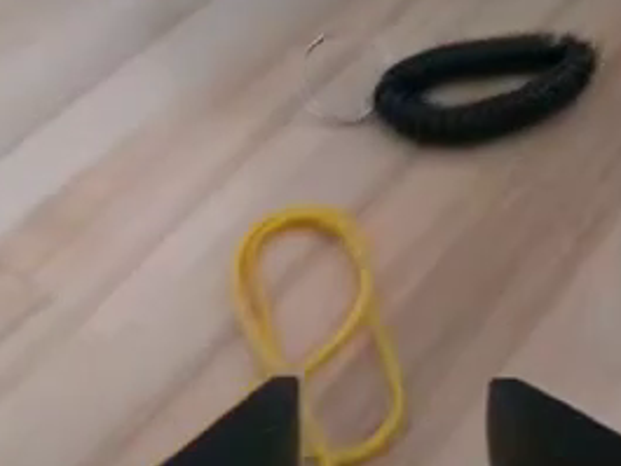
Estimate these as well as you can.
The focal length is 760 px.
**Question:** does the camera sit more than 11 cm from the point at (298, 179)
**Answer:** Yes.

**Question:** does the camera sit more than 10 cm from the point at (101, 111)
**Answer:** Yes.

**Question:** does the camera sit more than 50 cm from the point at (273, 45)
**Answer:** No.

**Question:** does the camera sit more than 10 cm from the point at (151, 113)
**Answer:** Yes.

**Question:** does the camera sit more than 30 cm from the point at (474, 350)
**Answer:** No.

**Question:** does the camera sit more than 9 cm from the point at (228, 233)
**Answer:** Yes.

